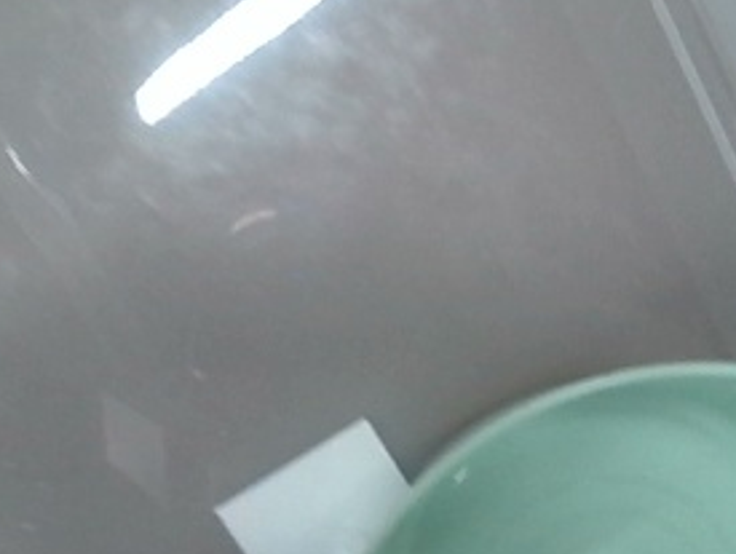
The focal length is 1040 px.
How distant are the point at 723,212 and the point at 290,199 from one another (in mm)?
83

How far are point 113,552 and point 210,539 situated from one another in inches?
0.75

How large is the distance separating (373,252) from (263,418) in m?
0.038

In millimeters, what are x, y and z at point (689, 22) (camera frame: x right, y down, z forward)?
(60, -47, 196)

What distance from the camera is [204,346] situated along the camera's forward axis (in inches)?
7.80

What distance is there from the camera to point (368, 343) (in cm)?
19.9

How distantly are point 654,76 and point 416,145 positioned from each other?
0.047 metres

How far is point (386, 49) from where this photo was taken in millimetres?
194

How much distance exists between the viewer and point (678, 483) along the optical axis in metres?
0.199

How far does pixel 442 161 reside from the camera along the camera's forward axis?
7.74 inches

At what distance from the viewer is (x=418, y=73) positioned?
0.195 meters

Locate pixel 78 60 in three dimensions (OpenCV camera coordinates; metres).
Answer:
(-0.052, -0.039, 0.192)

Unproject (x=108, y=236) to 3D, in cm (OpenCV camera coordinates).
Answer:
(-4.8, -0.7, 19.5)

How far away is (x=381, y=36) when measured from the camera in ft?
0.636

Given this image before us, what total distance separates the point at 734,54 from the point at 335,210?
0.265ft

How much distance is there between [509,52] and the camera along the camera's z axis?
0.195 meters

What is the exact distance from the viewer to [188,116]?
19.4cm

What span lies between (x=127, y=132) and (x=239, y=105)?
0.069 ft
